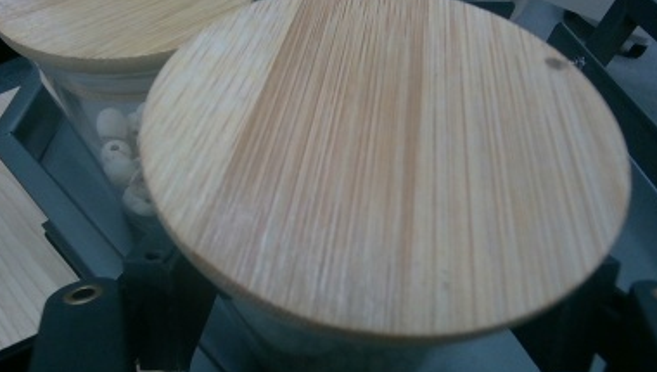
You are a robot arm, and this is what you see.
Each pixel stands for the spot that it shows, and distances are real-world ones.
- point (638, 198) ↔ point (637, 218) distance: 1.5 centimetres.
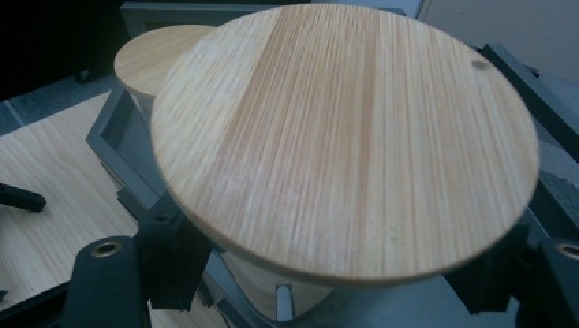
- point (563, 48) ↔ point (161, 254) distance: 173.4 centimetres.
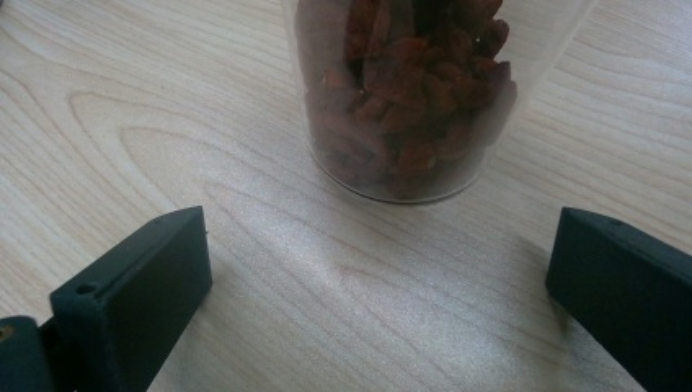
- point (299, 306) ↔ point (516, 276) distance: 5.0 centimetres.
